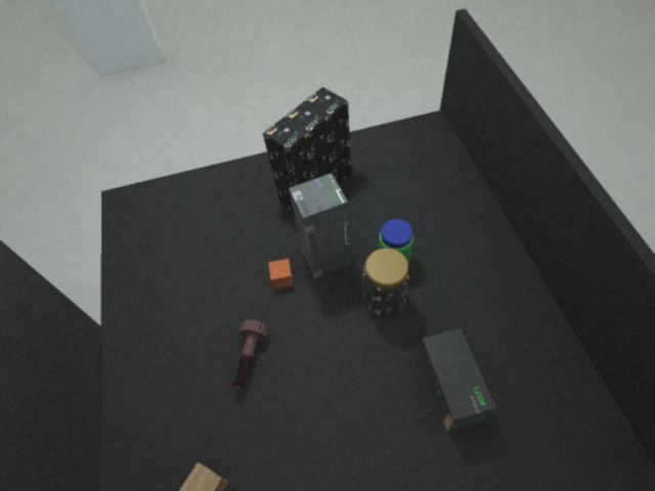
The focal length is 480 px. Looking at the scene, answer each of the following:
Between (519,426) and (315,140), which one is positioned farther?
(315,140)

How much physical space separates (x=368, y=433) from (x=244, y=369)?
0.744 feet

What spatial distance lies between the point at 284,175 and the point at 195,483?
535 mm

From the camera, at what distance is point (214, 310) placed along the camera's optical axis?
34.98 inches

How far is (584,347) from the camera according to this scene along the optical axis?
79.7 cm

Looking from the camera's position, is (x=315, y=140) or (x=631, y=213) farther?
(x=631, y=213)

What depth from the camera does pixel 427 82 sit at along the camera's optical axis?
90.26 inches

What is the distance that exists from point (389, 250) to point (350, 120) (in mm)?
1517

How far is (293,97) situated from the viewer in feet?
7.546

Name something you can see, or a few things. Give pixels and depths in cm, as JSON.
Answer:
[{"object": "block", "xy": [280, 273], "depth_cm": 87.8}, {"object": "box", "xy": [310, 143], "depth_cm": 86.2}, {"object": "jar", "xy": [386, 282], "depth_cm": 75.5}]

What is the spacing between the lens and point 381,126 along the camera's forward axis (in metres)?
1.122

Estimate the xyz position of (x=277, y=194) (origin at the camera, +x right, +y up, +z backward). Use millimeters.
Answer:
(-104, 106, -992)

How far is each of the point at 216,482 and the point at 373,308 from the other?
36.7 cm

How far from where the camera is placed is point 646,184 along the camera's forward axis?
1.873 m

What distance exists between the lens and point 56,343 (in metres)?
1.261

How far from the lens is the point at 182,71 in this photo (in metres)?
2.474

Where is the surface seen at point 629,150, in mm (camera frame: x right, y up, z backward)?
(1255, 393, -1972)
